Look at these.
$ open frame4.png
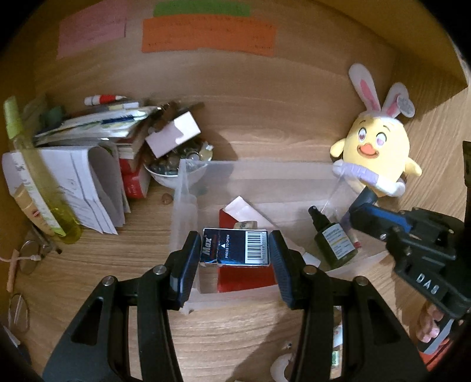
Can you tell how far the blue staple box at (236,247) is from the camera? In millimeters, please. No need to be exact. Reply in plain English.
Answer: From where the picture was taken, the blue staple box at (236,247) is about 118 millimeters away.
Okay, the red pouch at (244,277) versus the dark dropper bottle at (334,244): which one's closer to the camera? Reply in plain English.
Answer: Comparing the red pouch at (244,277) with the dark dropper bottle at (334,244), the nearer to the camera is the red pouch.
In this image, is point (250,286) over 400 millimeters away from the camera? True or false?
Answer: false
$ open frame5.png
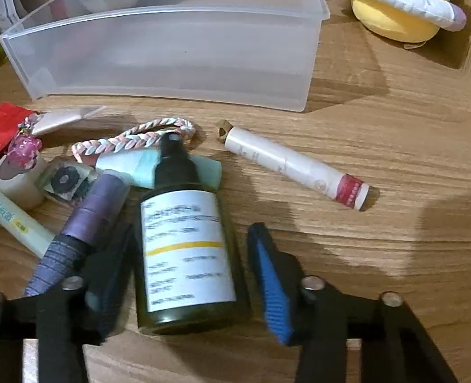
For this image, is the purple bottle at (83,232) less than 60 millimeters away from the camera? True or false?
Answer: false
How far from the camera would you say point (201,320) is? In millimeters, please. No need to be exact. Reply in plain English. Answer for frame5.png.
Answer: Point (201,320) sits 78 millimeters from the camera.
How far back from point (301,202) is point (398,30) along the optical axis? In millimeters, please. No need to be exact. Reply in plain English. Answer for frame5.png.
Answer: From the camera, point (398,30) is more distant than point (301,202) by 67 millimeters.
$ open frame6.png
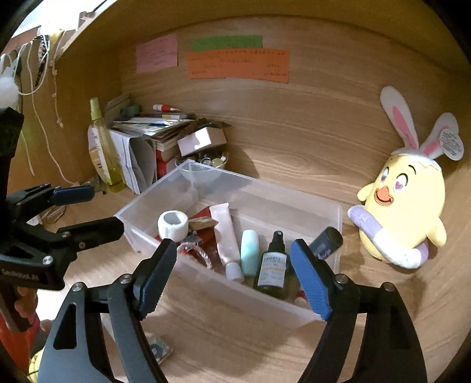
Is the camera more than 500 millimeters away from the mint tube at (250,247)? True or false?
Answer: false
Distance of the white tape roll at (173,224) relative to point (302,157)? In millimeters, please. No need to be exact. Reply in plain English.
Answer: distance from point (302,157) to the white tape roll at (173,224) is roughly 266 millimeters
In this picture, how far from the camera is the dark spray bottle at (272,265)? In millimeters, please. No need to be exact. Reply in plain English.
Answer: The picture puts the dark spray bottle at (272,265) at a depth of 188 millimeters.
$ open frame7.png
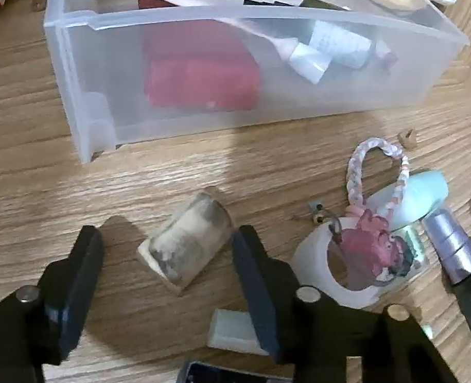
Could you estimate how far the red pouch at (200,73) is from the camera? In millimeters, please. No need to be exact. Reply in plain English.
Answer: The red pouch at (200,73) sits 119 millimeters from the camera.
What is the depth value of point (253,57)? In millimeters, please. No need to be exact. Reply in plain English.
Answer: From the lens, point (253,57) is about 121 millimeters away.
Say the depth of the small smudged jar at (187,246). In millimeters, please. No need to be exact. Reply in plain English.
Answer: The distance from the camera to the small smudged jar at (187,246) comes out to 123 millimeters.
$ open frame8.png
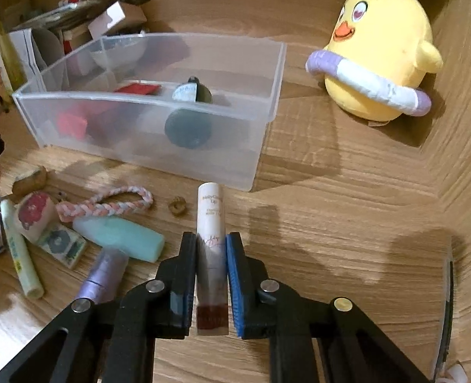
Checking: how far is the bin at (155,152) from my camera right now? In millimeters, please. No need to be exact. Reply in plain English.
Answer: The range from the camera to the bin at (155,152) is 179 millimeters.
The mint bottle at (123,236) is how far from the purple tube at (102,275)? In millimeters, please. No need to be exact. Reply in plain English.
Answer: The distance of the purple tube at (102,275) from the mint bottle at (123,236) is about 32 millimeters.
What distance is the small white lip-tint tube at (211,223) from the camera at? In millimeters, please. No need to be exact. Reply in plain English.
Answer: The small white lip-tint tube at (211,223) appears at a camera distance of 123 millimeters.
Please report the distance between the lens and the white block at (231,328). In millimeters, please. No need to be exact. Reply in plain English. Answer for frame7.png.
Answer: The white block at (231,328) sits 106 millimeters from the camera.
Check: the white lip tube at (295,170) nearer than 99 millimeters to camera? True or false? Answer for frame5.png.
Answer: false
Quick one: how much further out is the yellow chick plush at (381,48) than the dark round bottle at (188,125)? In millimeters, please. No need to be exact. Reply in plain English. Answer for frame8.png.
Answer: The depth of the yellow chick plush at (381,48) exceeds that of the dark round bottle at (188,125) by 26 millimeters.
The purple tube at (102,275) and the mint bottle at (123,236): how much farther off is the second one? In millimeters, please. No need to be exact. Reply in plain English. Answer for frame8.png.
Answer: How much farther the mint bottle at (123,236) is than the purple tube at (102,275) from the camera: 23 millimeters.
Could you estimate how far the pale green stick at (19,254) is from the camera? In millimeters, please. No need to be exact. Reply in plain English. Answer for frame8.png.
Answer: The picture puts the pale green stick at (19,254) at a depth of 119 millimeters.
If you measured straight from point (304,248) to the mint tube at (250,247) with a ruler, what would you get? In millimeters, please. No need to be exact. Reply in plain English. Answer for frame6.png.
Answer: The distance separating point (304,248) and the mint tube at (250,247) is roughly 150 millimeters.
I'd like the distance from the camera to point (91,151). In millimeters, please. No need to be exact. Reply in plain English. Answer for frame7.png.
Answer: As far as I can tell, point (91,151) is 136 millimeters from the camera.
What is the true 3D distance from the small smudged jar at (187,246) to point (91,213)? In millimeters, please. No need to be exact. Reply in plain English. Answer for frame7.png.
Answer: The small smudged jar at (187,246) and point (91,213) are 46 millimeters apart.
